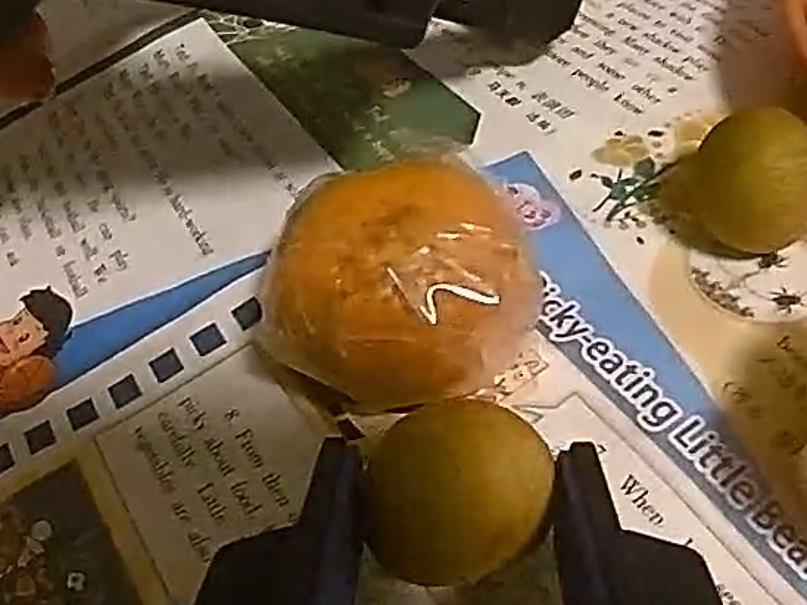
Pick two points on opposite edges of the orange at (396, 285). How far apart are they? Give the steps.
Real size ≈ 4.1 cm
Edge pixels: (266, 314), (529, 257)
Size in the image = √((529 − 266)² + (314 − 257)²) = 269 px
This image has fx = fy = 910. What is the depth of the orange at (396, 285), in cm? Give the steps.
Depth = focal length × real size / size in the image = 910 × 4.1 / 269 = 13.9 cm
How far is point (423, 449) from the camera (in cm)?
11.4
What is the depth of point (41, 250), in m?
0.19
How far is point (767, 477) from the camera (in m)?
0.13
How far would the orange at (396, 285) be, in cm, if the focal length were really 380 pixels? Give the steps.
Depth = focal length × real size / size in the image = 380 × 4.1 / 269 = 5.8 cm
